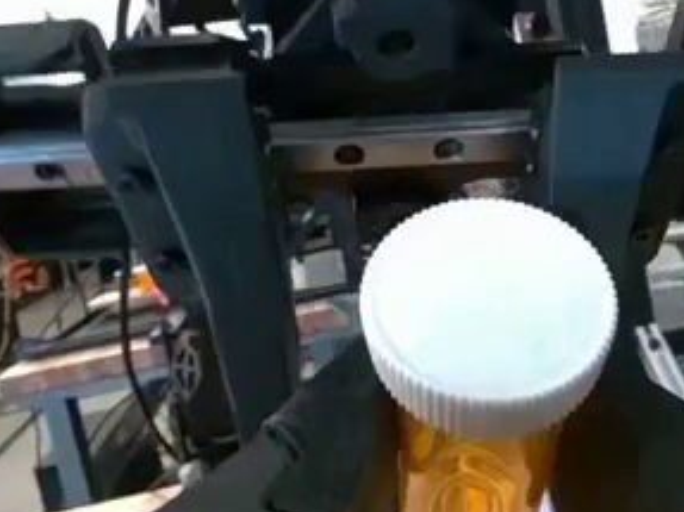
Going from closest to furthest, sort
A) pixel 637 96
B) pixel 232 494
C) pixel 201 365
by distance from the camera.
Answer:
pixel 232 494
pixel 637 96
pixel 201 365

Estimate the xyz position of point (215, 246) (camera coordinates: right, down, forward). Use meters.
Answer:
(-0.022, -0.002, 0.140)

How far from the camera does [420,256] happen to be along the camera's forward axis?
79mm

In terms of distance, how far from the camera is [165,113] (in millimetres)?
136

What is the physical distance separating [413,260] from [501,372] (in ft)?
0.048

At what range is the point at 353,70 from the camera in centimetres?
14.5

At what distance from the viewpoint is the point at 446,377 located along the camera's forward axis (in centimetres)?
7.2

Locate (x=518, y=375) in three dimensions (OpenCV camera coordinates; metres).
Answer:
(0.017, 0.011, 0.072)

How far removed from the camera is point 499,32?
14.4 cm

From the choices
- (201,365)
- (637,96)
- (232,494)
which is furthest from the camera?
(201,365)

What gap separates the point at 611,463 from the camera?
0.255 ft

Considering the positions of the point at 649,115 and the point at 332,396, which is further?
the point at 649,115

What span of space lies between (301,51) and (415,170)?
0.031 m

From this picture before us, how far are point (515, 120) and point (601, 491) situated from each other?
0.271 ft

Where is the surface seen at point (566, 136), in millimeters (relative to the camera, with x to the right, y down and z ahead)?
(41, -22, 136)

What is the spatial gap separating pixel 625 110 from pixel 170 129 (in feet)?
0.265

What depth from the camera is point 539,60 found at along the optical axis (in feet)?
0.480

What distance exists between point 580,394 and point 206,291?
0.280 ft

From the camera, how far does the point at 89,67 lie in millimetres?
148

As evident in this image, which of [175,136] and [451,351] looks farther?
[175,136]

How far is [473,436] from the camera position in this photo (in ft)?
0.254

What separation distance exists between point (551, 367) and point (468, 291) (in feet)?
0.036
